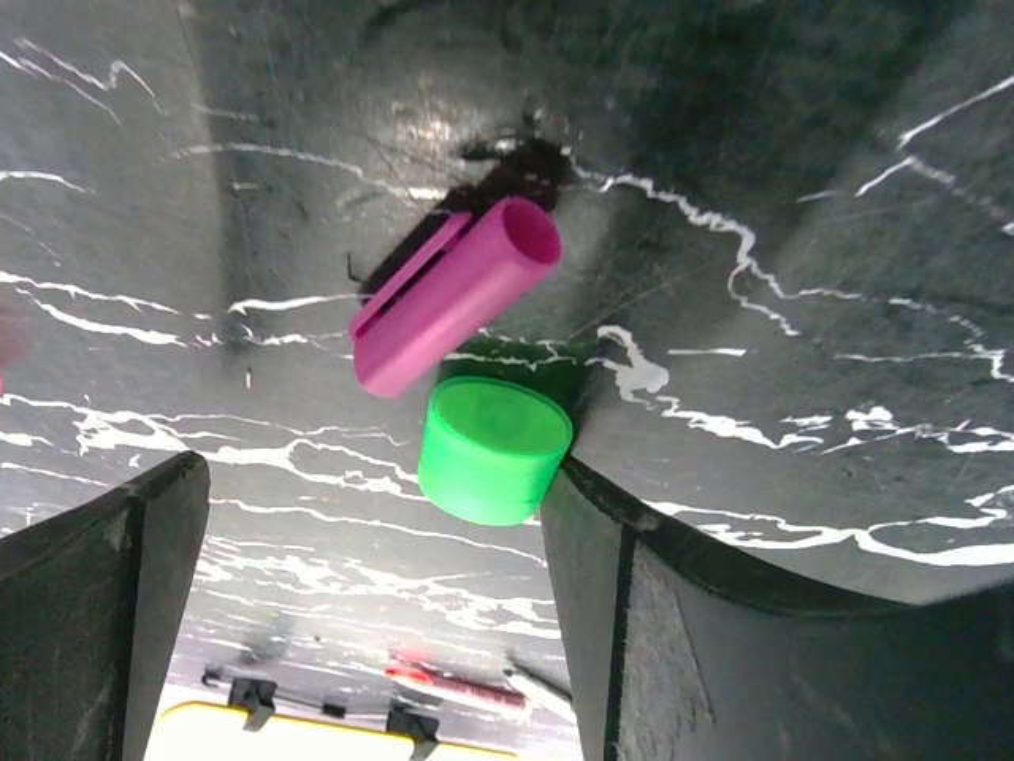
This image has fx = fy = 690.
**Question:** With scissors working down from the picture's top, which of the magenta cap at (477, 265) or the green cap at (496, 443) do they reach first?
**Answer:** the magenta cap

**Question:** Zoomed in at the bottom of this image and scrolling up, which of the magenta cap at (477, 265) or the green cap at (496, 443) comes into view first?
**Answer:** the green cap

